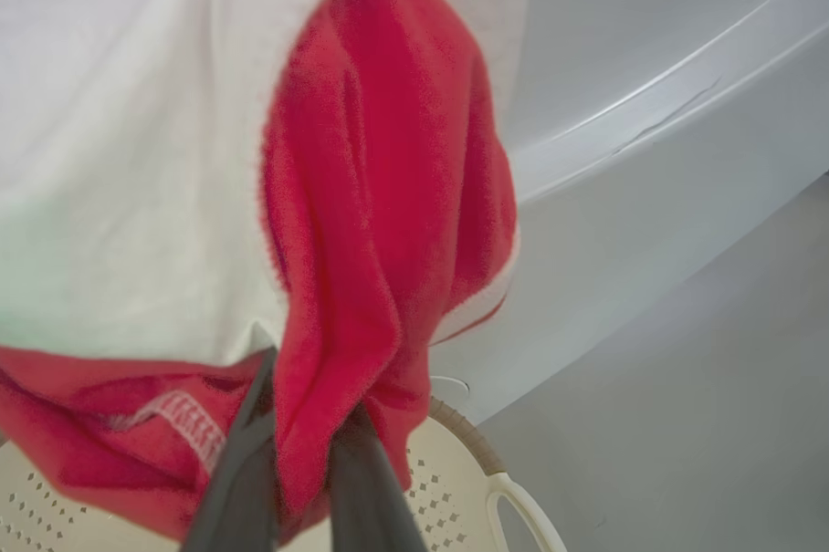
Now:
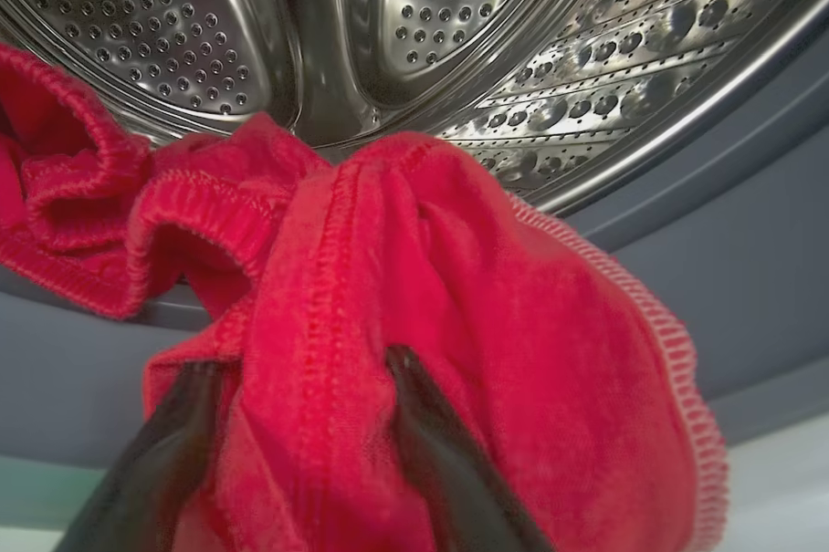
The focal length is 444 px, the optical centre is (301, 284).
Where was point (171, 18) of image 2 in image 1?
out of view
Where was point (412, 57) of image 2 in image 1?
out of view
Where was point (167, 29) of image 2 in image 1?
out of view
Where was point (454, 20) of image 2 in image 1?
out of view
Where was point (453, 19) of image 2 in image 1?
out of view
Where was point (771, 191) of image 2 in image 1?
out of view
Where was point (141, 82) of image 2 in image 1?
out of view
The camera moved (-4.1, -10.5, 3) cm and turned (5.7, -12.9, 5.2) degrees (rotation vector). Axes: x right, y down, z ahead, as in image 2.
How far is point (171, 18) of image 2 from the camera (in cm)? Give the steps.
Same point in image 1: out of view, so can't triangulate
Estimated depth ~ 33.8 cm
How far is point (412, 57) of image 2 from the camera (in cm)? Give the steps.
Same point in image 1: out of view, so can't triangulate
Estimated depth ~ 35.8 cm
